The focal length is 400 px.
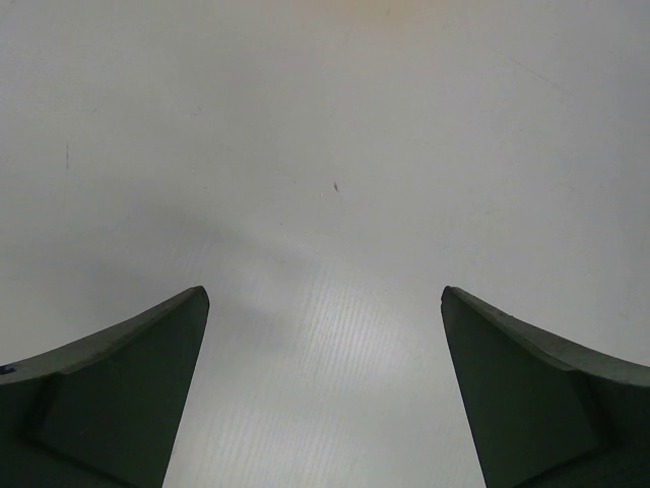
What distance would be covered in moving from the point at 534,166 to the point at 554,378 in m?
0.32

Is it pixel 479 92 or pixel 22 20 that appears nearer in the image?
pixel 22 20

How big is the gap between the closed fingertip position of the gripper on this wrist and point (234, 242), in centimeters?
15.0

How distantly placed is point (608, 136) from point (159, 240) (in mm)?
403

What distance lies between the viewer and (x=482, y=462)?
11.3cm

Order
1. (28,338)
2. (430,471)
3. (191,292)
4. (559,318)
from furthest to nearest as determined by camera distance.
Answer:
(559,318) > (430,471) > (28,338) > (191,292)

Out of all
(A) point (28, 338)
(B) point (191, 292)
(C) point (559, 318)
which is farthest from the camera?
(C) point (559, 318)

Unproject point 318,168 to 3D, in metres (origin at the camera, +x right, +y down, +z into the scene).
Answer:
(-0.007, -0.062, 0.301)

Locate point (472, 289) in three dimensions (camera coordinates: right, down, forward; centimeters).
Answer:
(11.8, 3.2, 32.4)

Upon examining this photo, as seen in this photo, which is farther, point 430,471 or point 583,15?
point 583,15

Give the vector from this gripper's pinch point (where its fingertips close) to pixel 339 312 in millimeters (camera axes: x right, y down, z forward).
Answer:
(10, 29, 148)

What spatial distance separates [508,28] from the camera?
13.82 inches

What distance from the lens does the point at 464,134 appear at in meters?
0.33

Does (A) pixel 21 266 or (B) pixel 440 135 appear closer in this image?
(A) pixel 21 266

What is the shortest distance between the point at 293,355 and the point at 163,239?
0.12 m

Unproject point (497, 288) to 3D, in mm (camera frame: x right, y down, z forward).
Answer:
(140, 31, 329)

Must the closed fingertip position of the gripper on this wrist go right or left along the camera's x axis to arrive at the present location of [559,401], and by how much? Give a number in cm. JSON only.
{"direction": "right", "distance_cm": 4.6}

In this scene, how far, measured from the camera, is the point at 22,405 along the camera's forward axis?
0.06 meters

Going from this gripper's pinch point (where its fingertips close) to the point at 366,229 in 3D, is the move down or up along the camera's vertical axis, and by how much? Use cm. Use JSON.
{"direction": "up", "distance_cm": 3.3}

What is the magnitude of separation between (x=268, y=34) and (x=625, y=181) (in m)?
0.35

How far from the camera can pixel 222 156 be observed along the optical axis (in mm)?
285

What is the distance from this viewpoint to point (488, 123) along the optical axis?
338 millimetres

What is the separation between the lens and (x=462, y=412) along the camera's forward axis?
315 millimetres

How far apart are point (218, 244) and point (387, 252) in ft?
0.41

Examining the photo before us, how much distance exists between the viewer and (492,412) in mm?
106

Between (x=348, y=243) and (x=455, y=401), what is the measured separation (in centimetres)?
15.2

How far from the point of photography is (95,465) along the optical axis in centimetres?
7.9
